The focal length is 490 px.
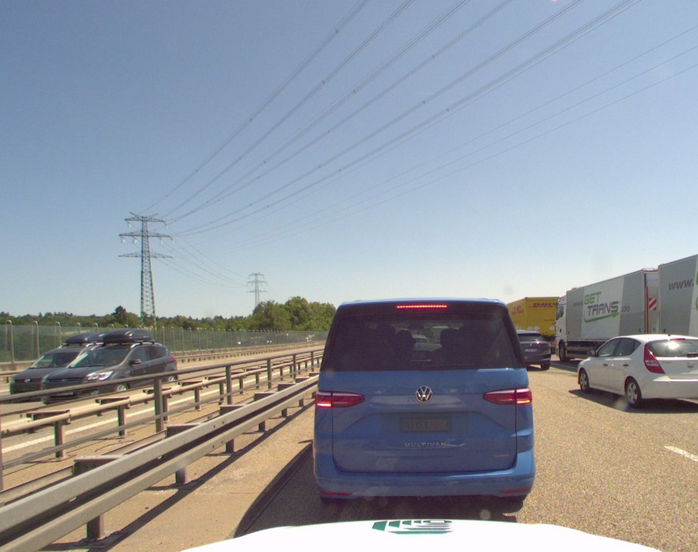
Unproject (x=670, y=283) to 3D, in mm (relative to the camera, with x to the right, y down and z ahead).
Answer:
(9771, 200, 13840)

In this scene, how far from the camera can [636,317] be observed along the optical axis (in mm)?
15991

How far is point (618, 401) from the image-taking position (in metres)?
9.81

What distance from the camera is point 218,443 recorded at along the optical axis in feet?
15.7

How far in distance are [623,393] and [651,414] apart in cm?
140

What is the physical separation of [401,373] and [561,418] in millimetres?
5646

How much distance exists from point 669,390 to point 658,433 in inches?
95.2

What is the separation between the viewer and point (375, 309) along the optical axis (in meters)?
3.94

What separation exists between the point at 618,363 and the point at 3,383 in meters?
32.8

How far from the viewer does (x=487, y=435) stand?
3632 mm

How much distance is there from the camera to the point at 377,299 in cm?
437

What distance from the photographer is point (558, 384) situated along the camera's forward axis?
13.6 meters

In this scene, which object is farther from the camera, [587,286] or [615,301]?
[587,286]

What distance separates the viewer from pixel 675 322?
13.6 meters

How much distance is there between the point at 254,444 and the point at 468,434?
3823 millimetres

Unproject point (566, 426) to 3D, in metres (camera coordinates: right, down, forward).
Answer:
(3.54, 2.39, 7.34)

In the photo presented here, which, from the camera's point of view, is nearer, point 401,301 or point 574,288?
point 401,301

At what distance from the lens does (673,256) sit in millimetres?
13948

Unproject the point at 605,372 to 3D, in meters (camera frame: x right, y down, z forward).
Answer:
(5.89, 2.15, 10.39)

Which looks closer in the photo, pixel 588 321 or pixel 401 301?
pixel 401 301

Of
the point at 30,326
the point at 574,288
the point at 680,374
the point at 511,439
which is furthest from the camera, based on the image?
the point at 30,326

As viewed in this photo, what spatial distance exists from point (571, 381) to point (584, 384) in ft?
8.69

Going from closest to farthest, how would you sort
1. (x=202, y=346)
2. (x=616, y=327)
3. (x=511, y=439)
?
(x=511, y=439) → (x=616, y=327) → (x=202, y=346)
